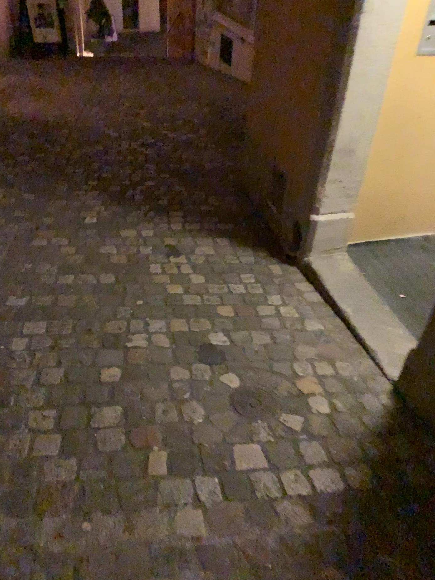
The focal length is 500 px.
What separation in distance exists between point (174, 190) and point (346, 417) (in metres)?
2.23

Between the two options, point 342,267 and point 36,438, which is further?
point 342,267

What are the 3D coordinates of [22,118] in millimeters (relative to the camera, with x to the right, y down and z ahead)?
(-1924, -1692, 4883)

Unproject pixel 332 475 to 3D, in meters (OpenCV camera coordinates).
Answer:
(0.35, 0.57, 1.53)

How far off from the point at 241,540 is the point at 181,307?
1.14 m

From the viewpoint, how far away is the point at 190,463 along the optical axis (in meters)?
1.52

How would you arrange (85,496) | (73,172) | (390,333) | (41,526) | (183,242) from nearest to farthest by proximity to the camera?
1. (41,526)
2. (85,496)
3. (390,333)
4. (183,242)
5. (73,172)

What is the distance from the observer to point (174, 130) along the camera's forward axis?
192 inches

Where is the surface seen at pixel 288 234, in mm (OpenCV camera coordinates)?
(391, -302, 2738)

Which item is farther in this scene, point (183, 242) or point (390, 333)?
point (183, 242)

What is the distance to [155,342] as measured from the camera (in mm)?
2035

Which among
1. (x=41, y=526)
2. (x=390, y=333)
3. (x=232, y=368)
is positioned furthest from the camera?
(x=390, y=333)

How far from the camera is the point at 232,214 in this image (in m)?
3.26

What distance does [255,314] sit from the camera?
2258 millimetres

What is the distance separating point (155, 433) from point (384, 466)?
2.41 feet

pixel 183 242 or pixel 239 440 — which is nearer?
pixel 239 440

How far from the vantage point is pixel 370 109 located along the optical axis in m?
2.20

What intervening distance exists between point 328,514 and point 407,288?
138 cm

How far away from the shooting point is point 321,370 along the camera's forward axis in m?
1.96

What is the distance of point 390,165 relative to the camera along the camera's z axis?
2.49m

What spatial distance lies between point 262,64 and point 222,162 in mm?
1236

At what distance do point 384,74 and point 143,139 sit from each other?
2854mm

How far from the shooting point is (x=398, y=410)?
5.90ft
